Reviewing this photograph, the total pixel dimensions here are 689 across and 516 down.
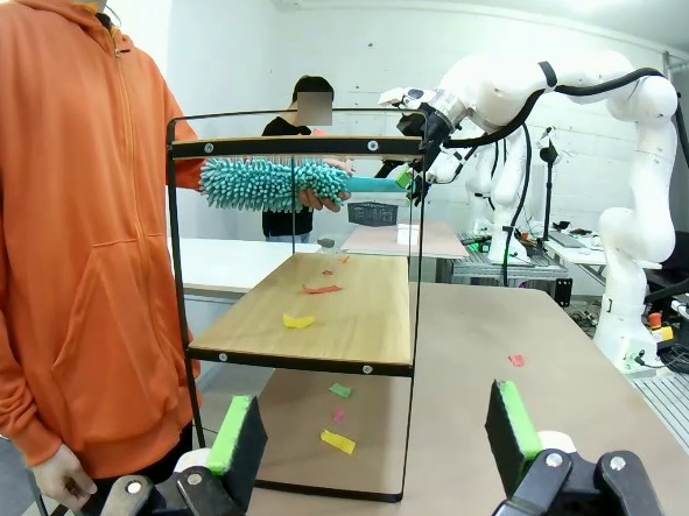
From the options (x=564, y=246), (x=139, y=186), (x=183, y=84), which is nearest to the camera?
(x=139, y=186)

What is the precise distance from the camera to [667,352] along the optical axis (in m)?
0.925

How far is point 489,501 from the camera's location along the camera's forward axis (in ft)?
1.188

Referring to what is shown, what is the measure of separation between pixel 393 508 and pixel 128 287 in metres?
0.419

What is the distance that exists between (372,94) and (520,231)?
68.29 inches

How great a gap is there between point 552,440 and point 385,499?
13.02 inches

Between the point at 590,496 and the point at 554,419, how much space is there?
0.504 metres

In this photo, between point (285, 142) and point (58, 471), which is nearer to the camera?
point (285, 142)

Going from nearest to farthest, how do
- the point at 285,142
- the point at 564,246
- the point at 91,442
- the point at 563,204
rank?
the point at 285,142 → the point at 91,442 → the point at 564,246 → the point at 563,204

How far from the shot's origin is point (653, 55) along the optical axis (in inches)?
119.33

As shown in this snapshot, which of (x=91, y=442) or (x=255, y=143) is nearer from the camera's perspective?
(x=255, y=143)

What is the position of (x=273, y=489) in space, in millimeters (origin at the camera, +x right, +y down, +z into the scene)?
(-73, 237, 384)

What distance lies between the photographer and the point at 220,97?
2.381 metres

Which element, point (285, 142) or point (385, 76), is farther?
point (385, 76)

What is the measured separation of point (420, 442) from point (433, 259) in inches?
65.24

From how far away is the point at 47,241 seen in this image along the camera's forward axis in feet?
1.300

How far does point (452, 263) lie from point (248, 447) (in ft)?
6.694

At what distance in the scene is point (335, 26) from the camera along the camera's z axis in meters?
3.312

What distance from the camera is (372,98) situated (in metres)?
3.450

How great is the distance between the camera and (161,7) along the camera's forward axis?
1.588 metres

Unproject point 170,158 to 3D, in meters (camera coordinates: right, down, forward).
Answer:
(-0.142, -0.082, 0.320)

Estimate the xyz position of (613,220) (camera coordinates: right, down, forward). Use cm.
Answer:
(65.6, -9.6, 88.4)

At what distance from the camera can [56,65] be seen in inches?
14.97
